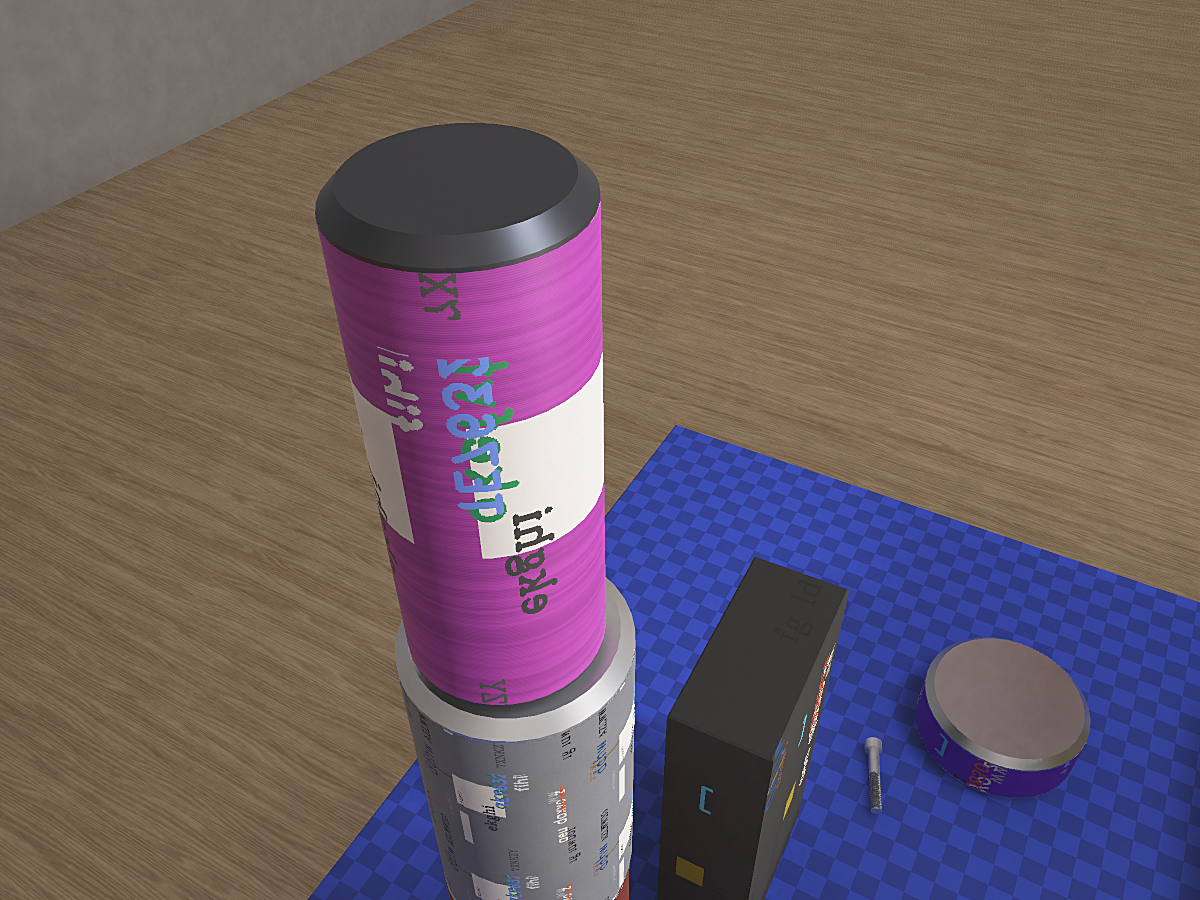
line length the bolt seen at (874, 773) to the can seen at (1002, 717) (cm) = 7.3
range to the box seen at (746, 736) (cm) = 36.7
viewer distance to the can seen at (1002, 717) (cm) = 54.0
